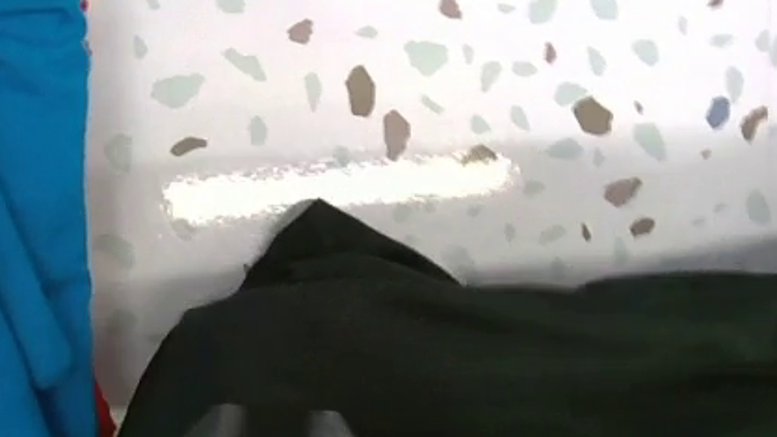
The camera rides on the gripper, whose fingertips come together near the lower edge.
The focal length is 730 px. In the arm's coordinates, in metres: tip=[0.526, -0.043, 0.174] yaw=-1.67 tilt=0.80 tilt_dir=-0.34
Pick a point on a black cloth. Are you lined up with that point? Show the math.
Black cloth: at (640, 419)
Where the gripper would land, going straight down: (206, 341)
Offset right in the image ≈ 0.180 m
Offset up in the image ≈ -0.036 m
Image right, in the arm's axes = (cos(yaw), sin(yaw)) = (cos(-1.67), sin(-1.67)) = (-0.099, -0.995)
Image up, in the arm's axes = (-sin(yaw), cos(yaw)) = (0.995, -0.099)
Move = offset right * image right + offset up * image up = 0.180 * (-0.099, -0.995) + (-0.036) * (0.995, -0.099) = (-0.054, -0.176) m
Target = tip + move = (0.526, -0.043) + (-0.054, -0.176) = (0.472, -0.219) m
Distance to move = sqrt((-0.054)^2 + (-0.176)^2) = 0.184 m
Lined up (within 0.02 m)? 0.184 >= 0.02, so no
